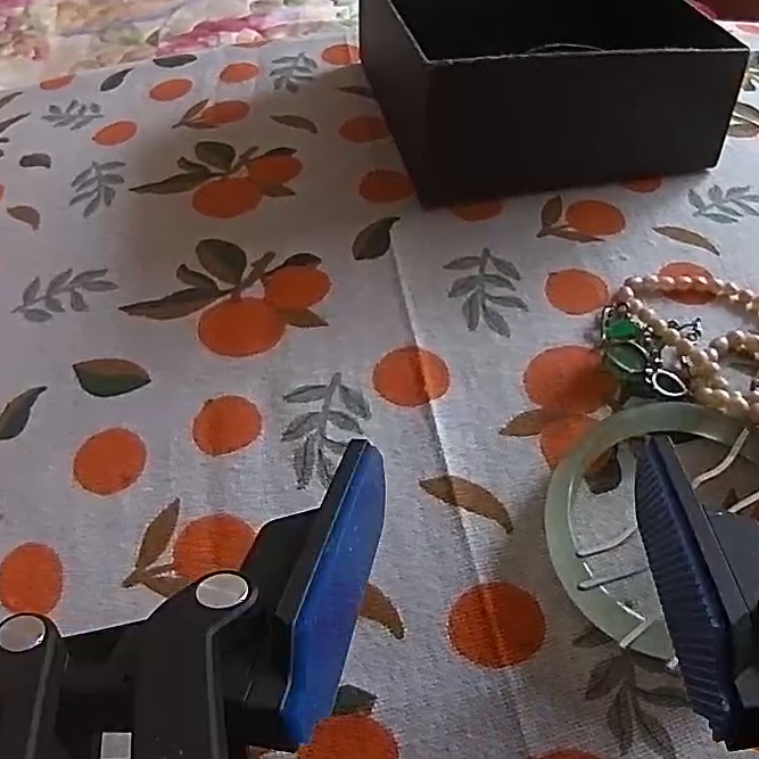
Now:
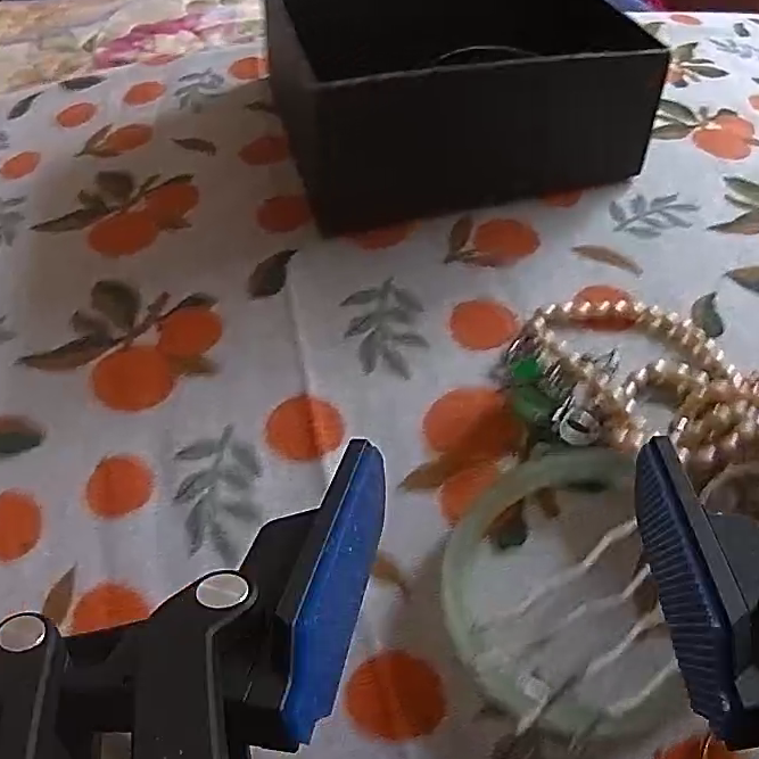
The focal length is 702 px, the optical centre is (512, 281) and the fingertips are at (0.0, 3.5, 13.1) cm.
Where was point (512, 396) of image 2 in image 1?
[606, 355]
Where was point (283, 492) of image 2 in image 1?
[389, 434]
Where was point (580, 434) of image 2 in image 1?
[671, 388]
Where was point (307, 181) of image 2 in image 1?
[407, 157]
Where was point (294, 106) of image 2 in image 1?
[397, 85]
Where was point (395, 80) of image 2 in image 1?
[499, 62]
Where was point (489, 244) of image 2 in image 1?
[580, 221]
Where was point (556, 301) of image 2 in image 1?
[643, 274]
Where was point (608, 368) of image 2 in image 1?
[692, 334]
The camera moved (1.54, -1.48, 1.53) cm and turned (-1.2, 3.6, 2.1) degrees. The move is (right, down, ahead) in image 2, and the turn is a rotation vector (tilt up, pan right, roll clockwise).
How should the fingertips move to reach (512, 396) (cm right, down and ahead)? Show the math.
Match in image 1: (606, 355)
Lens distortion: small
Corrected for the turn = (606, 355) rotated by (1.2, -3.6, -2.1) degrees = (564, 337)
Parallax in y = 337 - 396 = -59 px
Pixels from centre = 337 - 281 = 56 px
Depth = (focal length * move down - pixels from centre * move ahead) / parallax = (702 * (-1.48) - 56 * 1.53) / (-59) = (-1038.96 - 85.68) / (-59) = -1124.64 / (-59) = 19.1 cm
Right of the camera = (x - centre x) * depth / focal length = (512 - 512) * 19.1 / 702 = 0.0 cm
Down from the camera = (y - centre y) * depth / focal length = (396 - 281) * 19.1 / 702 = 3.1 cm
Offset = (right, down, depth) - fingertips = (0.0, 3.1, 19.1) - (0.0, 3.5, 13.1) = (0.0, -0.4, 6.0) cm
Between the fingers? no
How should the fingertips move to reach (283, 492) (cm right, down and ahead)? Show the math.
Match in image 1: (389, 434)
Lens distortion: too large to triangulate
Depth by eye: about 16.1 cm
Right of the camera: about -5.6 cm
Down from the camera: about 5.2 cm
Offset = (right, down, depth) - fingertips = (-5.6, 5.2, 16.1) - (0.0, 3.5, 13.1) = (-5.6, 1.7, 3.0) cm
Between the fingers? no
